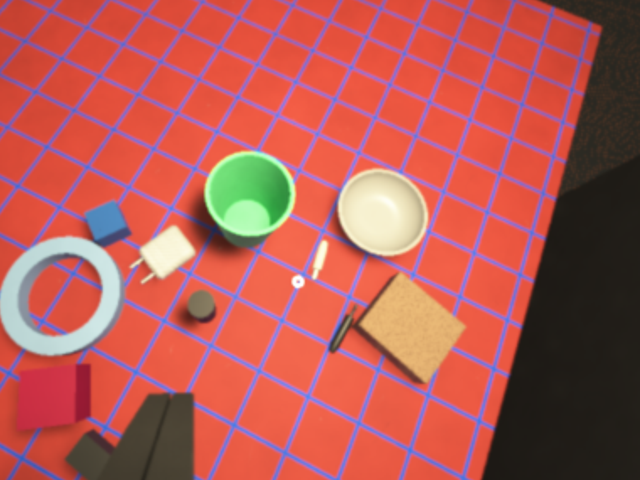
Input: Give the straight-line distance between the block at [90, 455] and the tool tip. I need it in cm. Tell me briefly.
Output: Around 33.1 centimeters, I'd say.
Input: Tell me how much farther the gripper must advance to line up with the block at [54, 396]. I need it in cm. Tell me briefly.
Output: 23.4 centimeters.
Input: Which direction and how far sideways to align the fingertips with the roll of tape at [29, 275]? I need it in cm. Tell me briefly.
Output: 19.3 centimeters to the left.
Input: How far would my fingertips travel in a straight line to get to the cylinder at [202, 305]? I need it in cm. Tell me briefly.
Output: Roughly 28.0 centimeters.
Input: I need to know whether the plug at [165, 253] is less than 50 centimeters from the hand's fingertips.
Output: Yes
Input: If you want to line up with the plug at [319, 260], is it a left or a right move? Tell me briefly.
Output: Hmm, right.
